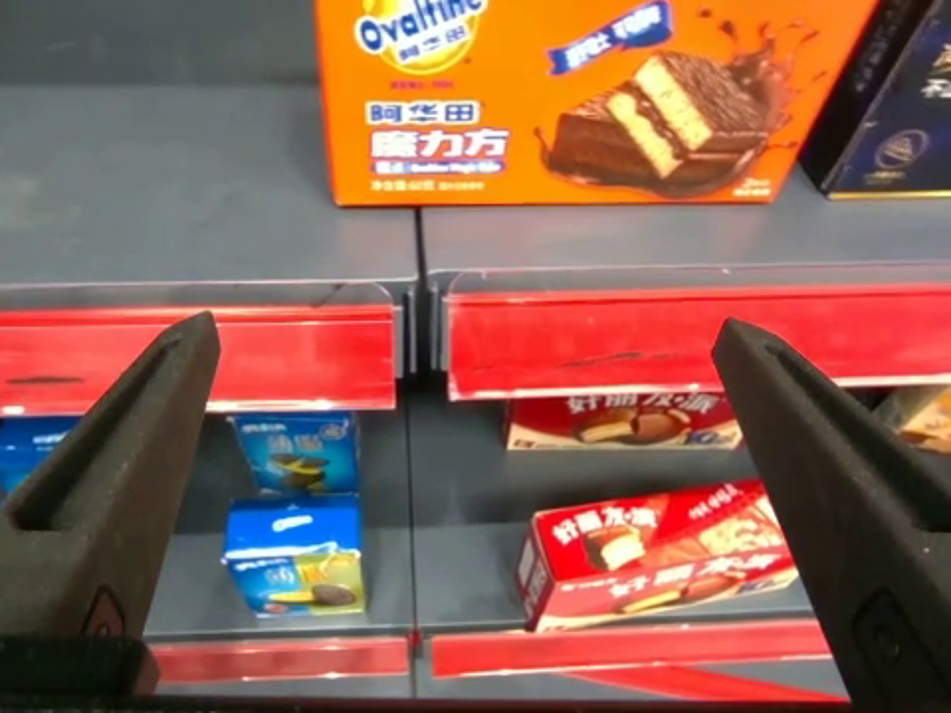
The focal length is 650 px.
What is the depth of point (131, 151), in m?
0.281
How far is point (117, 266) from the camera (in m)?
0.239
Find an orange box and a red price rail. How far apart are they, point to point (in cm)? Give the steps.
Orange box: at (504, 100), depth ≈ 22.3 cm
Red price rail: at (906, 288), depth ≈ 23.3 cm
Gap in the image plane ≈ 16.1 cm
Depth gap = 23.3 - 22.3 = 1.0 cm
Total distance = √(gap in the image plane² + depth gap²) = √(16.1² + 1.0²) = 16.1 cm
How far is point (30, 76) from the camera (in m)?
0.319
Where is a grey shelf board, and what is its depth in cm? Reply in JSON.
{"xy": [60, 149], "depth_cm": 28.2}
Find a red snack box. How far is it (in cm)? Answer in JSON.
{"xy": [629, 557], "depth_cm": 47.1}
